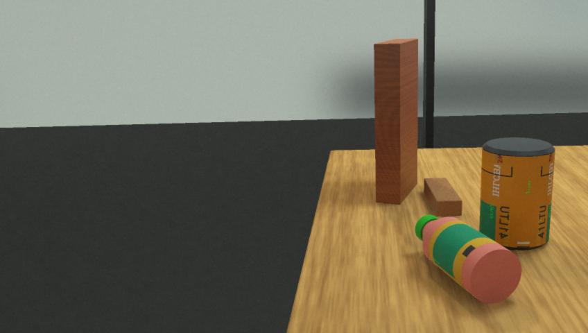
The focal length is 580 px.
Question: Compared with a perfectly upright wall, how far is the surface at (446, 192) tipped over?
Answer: 90 degrees

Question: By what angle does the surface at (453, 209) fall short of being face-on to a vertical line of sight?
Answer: 90 degrees

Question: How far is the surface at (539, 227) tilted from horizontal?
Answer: 90 degrees

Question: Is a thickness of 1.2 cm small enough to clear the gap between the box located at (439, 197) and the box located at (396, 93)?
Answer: yes

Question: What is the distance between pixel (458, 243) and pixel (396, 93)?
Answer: 27.1 cm

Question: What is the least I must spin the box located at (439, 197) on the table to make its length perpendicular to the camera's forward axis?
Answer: 87 degrees

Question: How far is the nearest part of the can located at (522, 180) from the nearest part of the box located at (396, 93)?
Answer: 13.3 cm

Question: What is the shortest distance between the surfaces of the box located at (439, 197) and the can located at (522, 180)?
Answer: 5.1 cm

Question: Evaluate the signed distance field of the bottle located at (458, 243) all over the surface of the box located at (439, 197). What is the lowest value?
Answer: 10.1 cm

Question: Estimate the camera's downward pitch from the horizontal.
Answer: 15 degrees

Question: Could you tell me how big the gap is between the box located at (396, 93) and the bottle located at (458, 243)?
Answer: 15.1 cm

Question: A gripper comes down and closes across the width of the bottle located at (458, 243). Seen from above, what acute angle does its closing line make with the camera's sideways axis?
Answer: 14 degrees

